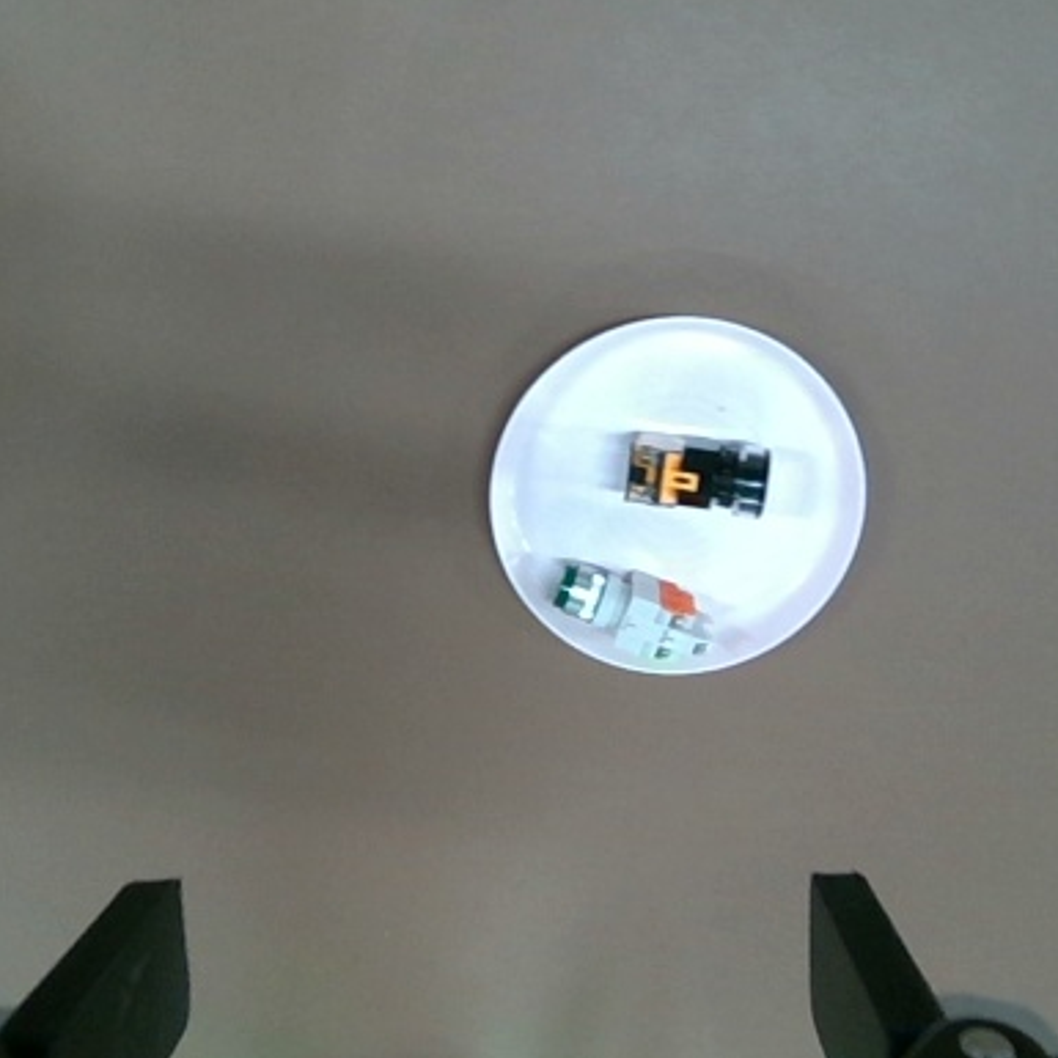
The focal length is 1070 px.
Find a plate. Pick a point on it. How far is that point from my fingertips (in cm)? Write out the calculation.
Where the fingertips would meet: pixel (496, 896), depth ~ 16.4 cm
Plate: pixel (710, 380), depth ~ 52.3 cm
Ahead = object depth - fingertip depth = 52.3 - 16.4 = 35.9 cm
Right of the fingertips ~ 8.1 cm
Down from the fingertips ~ -12.3 cm
Total distance = sqrt(ahead**2 + right**2 + down**2) = sqrt(35.9**2 + 8.1**2 + (-12.3)**2) = 38.8 cm
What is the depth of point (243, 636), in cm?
57.2
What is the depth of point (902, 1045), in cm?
11.2
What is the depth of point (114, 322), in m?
0.523
